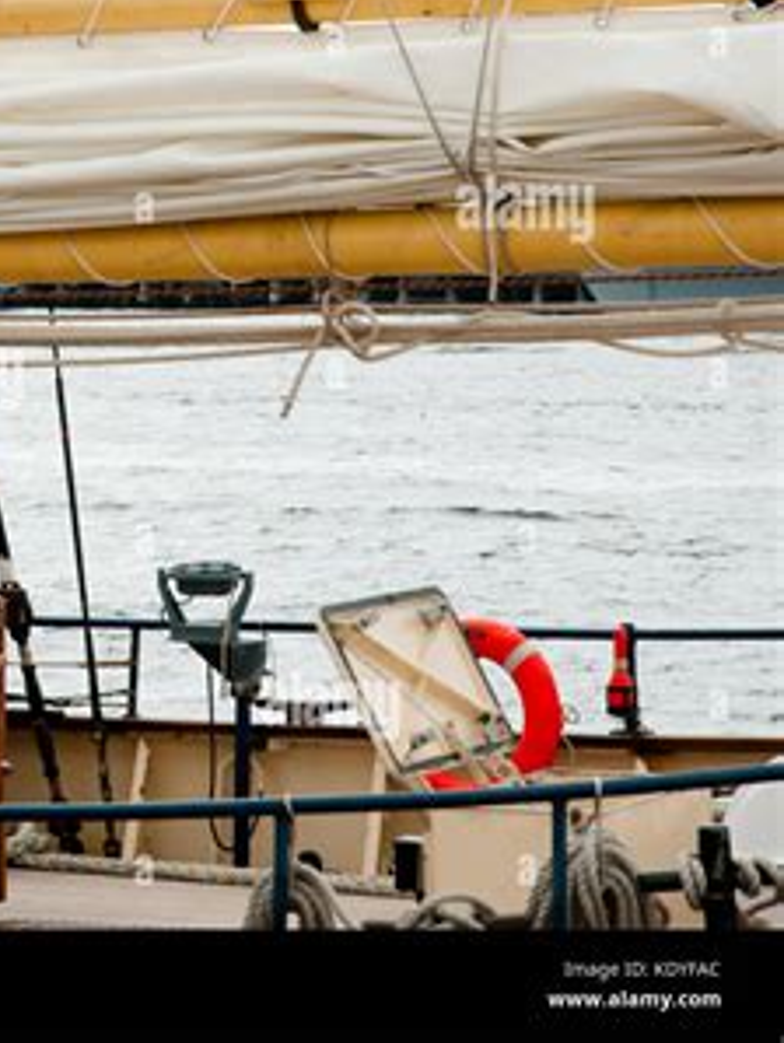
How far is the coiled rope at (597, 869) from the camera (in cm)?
1585.9
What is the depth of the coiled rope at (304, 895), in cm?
1601.6
